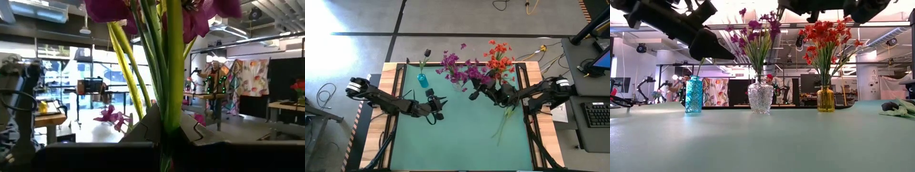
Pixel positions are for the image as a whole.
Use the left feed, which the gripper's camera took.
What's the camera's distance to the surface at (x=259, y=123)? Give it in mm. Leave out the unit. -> 4061
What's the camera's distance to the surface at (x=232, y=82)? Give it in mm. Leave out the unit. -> 4879
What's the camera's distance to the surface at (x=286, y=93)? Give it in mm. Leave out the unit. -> 3824
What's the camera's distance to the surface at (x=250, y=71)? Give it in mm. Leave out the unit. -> 4497
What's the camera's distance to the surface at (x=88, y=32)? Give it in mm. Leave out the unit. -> 4281
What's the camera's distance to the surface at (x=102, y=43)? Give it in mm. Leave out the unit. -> 4613
